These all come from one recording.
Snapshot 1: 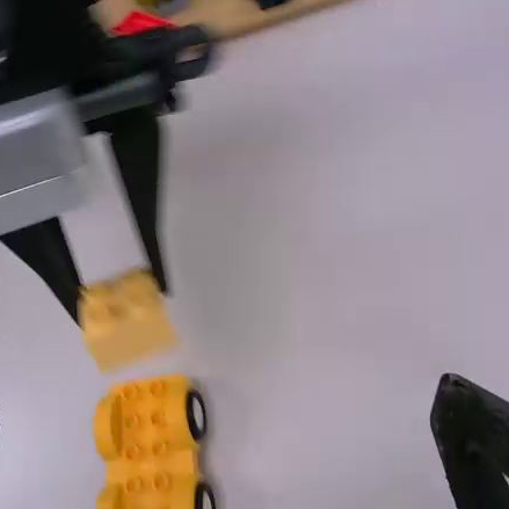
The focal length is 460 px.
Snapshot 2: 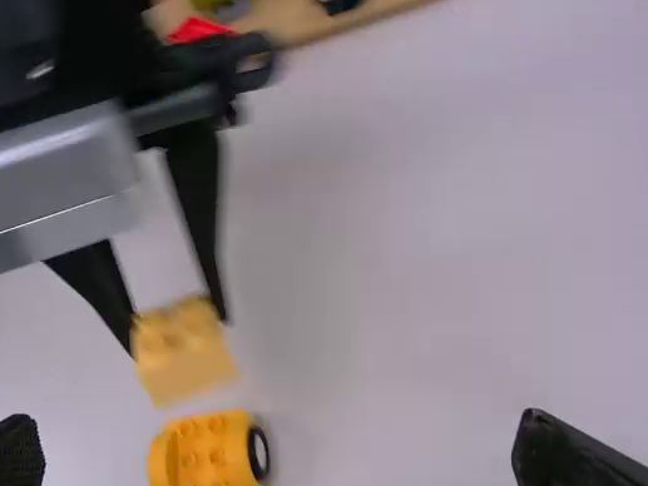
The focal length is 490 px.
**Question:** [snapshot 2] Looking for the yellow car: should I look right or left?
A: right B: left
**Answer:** B

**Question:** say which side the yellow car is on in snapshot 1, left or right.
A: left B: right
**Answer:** A

